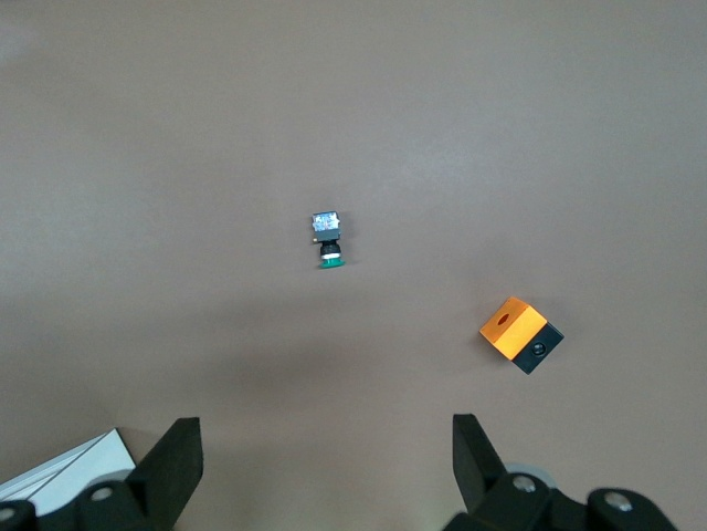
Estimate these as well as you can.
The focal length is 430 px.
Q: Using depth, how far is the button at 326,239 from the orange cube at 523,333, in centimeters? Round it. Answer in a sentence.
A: The straight-line distance between the button at 326,239 and the orange cube at 523,333 is 30 centimeters.
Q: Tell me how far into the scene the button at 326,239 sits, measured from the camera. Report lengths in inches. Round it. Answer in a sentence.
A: In this image, the depth of the button at 326,239 is roughly 24 inches.
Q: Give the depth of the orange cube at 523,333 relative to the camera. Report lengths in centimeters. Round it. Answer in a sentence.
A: The camera is separated from the orange cube at 523,333 by 57 centimeters.
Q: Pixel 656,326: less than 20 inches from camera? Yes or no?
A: no
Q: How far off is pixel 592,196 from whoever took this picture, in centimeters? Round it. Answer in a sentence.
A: Looking through the camera, pixel 592,196 is about 62 centimeters away.
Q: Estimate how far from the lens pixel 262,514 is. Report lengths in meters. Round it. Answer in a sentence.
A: From the lens, pixel 262,514 is about 0.69 meters away.
